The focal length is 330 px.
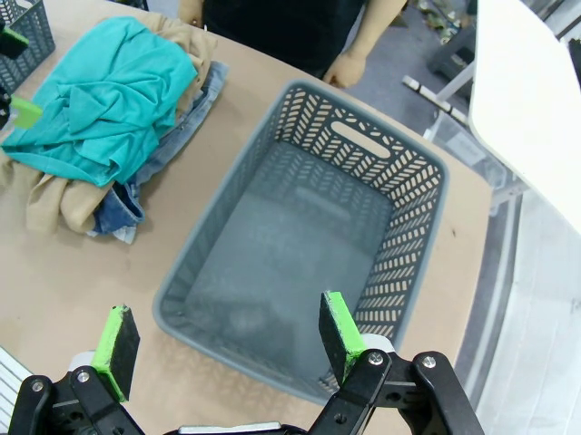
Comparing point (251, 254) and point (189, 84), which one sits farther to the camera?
point (251, 254)

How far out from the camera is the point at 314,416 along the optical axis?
37.3 centimetres

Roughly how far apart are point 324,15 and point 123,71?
37.9 centimetres

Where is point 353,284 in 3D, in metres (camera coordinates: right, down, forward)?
(0.084, 0.079, 0.427)

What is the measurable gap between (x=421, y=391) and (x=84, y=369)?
0.100 m

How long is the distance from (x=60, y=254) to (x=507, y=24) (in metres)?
1.432

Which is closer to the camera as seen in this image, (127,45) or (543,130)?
(127,45)

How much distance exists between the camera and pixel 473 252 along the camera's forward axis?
488 mm

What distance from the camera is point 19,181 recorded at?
36.3 centimetres

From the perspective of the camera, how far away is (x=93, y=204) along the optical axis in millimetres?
286

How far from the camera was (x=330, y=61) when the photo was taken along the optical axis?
633 mm

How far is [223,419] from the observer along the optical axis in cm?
34.9

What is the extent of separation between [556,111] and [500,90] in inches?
12.49

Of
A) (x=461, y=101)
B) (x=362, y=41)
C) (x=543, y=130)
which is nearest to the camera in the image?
(x=362, y=41)

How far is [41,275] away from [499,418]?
1.651 meters

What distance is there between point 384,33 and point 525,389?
2204mm

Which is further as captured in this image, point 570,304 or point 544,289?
point 544,289

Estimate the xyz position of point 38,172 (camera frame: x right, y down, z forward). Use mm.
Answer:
(-274, -56, 283)

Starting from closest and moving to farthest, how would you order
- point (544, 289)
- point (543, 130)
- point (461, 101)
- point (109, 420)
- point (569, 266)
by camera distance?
point (109, 420) → point (543, 130) → point (569, 266) → point (544, 289) → point (461, 101)

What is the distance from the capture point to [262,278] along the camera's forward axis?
0.404 meters

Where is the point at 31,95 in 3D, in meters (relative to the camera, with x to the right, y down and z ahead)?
(-0.434, -0.216, 0.399)

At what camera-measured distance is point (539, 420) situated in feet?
2.824

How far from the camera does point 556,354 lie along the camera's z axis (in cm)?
97.4
